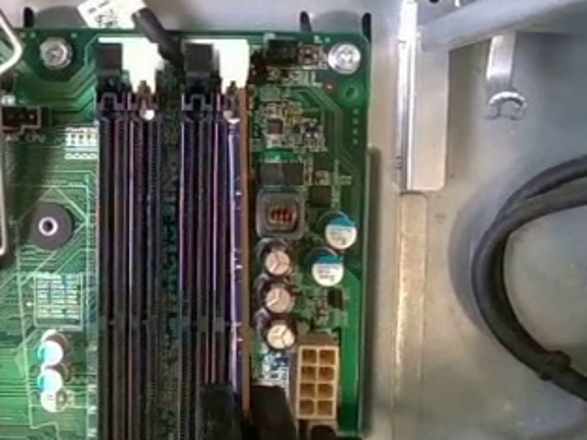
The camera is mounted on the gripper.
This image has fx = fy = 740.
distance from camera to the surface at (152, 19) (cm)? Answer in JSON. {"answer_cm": 17.5}
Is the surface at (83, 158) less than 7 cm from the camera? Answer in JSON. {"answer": false}
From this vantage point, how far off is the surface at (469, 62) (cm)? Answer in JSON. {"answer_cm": 20.5}
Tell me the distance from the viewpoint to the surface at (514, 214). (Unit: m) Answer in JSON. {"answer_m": 0.204}
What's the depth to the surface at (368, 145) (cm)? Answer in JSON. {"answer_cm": 19.2}
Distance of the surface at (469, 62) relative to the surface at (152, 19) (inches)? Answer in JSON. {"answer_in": 3.4}
